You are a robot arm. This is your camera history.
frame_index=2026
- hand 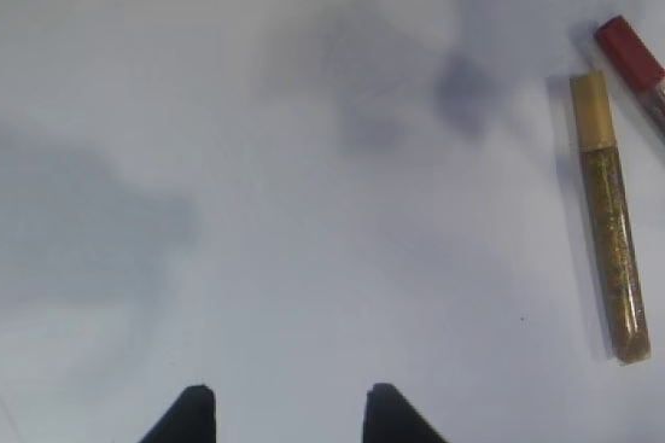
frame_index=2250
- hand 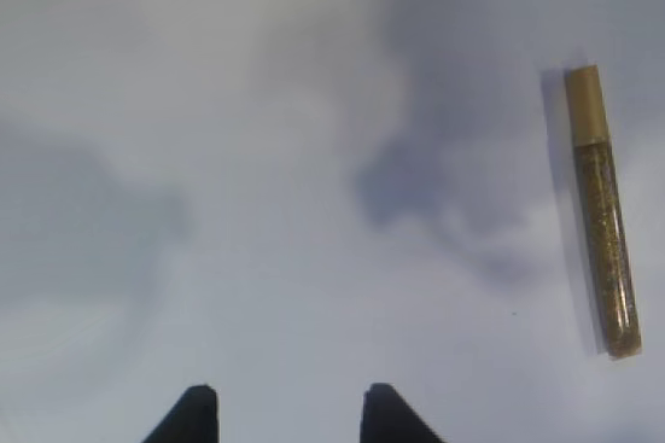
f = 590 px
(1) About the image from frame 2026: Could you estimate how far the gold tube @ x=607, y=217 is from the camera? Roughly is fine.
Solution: About 26cm from the camera.
